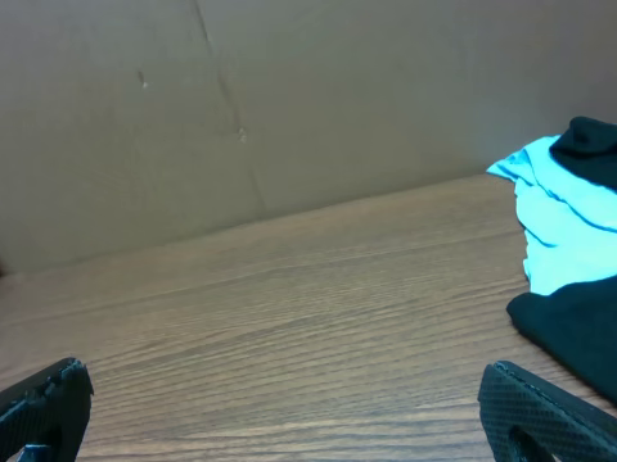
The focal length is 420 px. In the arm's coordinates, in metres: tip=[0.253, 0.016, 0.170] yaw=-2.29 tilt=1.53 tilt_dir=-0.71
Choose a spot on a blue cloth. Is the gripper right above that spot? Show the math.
Blue cloth: pixel (591, 225)
Going straight down, the gripper lands: below the image
Gap right in the image ≈ 0.262 m
Gap up in the image ≈ 0.296 m
Image right, in the arm's axes = (cos(yaw), sin(yaw)) = (cos(-2.29), sin(-2.29)) = (-0.659, -0.752)
Image up, in the arm's axes = (-sin(yaw), cos(yaw)) = (0.752, -0.659)
Move = gap right * image right + gap up * image up = 0.262 * (-0.659, -0.752) + 0.296 * (0.752, -0.659) = (0.050, -0.392) m
Goal = tip + move = (0.253, 0.016) + (0.050, -0.392) = (0.303, -0.376) m
Distance to move = sqrt(0.050^2 + (-0.392)^2) = 0.395 m
Lined up (within 0.02 m)? 0.395 >= 0.02, so no
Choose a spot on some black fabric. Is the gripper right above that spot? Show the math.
Black fabric: pixel (615, 325)
Going straight down, the gripper lands: below the image
Gap right in the image ≈ 0.200 m
Gap up in the image ≈ 0.168 m
Image right, in the arm's axes = (cos(yaw), sin(yaw)) = (cos(-2.29), sin(-2.29)) = (-0.659, -0.752)
Image up, in the arm's axes = (-sin(yaw), cos(yaw)) = (0.752, -0.659)
Move = gap right * image right + gap up * image up = 0.200 * (-0.659, -0.752) + 0.168 * (0.752, -0.659) = (-0.005, -0.261) m
Goal = tip + move = (0.253, 0.016) + (-0.005, -0.261) = (0.248, -0.245) m
Distance to move = sqrt((-0.005)^2 + (-0.261)^2) = 0.261 m
Lined up (within 0.02 m)? 0.261 >= 0.02, so no
